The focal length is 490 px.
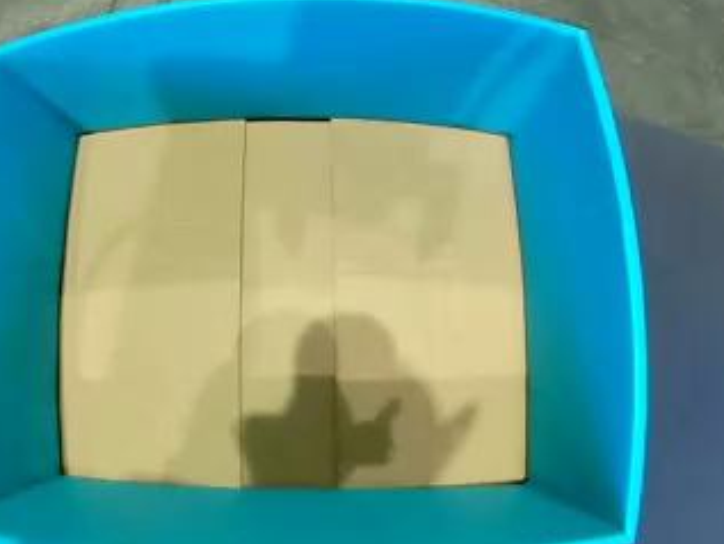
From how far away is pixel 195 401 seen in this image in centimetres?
31.8

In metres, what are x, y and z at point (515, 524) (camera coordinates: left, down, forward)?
(-0.088, 0.134, 0.230)

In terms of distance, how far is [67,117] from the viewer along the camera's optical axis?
1.058ft

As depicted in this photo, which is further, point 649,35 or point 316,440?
point 649,35

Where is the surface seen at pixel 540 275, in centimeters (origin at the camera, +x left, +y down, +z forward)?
(-12.9, -0.2, 33.6)

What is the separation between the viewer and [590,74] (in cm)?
24.9

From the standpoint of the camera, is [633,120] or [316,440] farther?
[633,120]

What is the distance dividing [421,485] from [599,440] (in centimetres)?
13.9

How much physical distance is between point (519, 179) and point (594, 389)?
182 millimetres

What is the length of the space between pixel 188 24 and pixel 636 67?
64.15 inches

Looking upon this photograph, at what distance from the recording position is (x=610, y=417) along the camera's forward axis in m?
0.232

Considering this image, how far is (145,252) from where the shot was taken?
0.336 meters

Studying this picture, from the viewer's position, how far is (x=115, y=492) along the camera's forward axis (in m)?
0.269

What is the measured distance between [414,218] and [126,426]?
0.263 metres

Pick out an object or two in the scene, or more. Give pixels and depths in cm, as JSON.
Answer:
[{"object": "cardboard-floored blue box", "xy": [3, 275], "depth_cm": 24.7}]

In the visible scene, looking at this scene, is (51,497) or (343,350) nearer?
(51,497)

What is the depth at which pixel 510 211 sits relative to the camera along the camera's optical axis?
0.372m

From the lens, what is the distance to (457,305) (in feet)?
1.153
